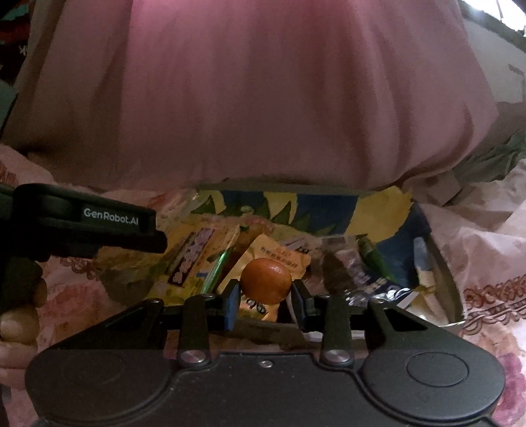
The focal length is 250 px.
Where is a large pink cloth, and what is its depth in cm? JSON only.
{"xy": [161, 95], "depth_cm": 47.9}
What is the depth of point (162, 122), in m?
0.513
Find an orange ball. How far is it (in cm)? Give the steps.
Location: (265, 279)
Opposite edges: (258, 302), (273, 260)
Apparent size = √((273 - 258)² + (302 - 260)²) = 45 px
Real size ≈ 2.6 cm
Distance from the camera = focal length · real size / apparent size = 250 · 2.6 / 45 = 14.4 cm
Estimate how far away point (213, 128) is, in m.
0.514
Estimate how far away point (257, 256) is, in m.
0.246
